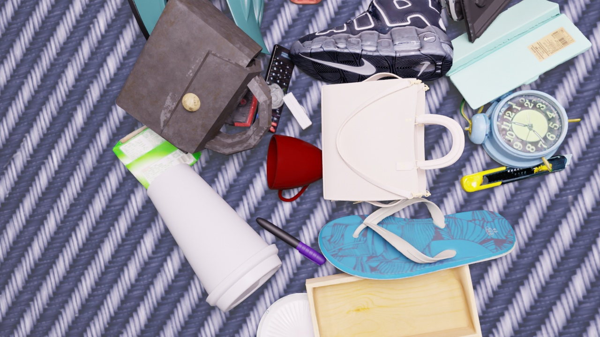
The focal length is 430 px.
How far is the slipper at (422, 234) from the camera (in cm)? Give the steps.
Edge pixels: (320, 249), (515, 241)
Physical size across the line of sight: about 29.2 cm
Size in the image = sqrt((515 - 320)^2 + (249 - 241)^2) = 195 px
Distance = focal length * physical size / size in the image = 430 * 29.2 / 195 = 64.4 cm
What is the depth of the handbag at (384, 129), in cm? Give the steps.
Edge pixels: (321, 137), (464, 137)
Physical size across the line of sight: about 20.8 cm
Size in the image = 464 - 321 = 143 px
Distance = focal length * physical size / size in the image = 430 * 20.8 / 143 = 62.5 cm
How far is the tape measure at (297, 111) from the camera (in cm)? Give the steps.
Edge pixels: (286, 94), (308, 126)
Physical size across the line of sight: about 6.4 cm
Size in the image = sqrt((308 - 286)^2 + (126 - 94)^2) = 39 px
Distance = focal length * physical size / size in the image = 430 * 6.4 / 39 = 70.6 cm
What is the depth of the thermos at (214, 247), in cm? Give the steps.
Edge pixels: (151, 183), (257, 289)
Physical size across the line of sight: about 23.6 cm
Size in the image = sqrt((257 - 151)^2 + (289 - 183)^2) = 150 px
Distance = focal length * physical size / size in the image = 430 * 23.6 / 150 = 67.7 cm
